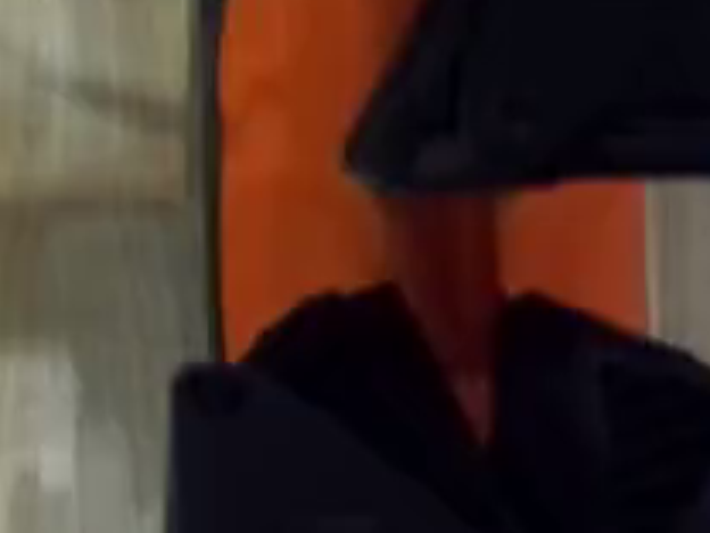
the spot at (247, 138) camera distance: 0.233 meters
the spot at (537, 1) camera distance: 0.177 meters
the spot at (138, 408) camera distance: 0.267 meters
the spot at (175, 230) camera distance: 0.273 meters
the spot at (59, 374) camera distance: 0.265 meters
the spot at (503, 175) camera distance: 0.188 meters
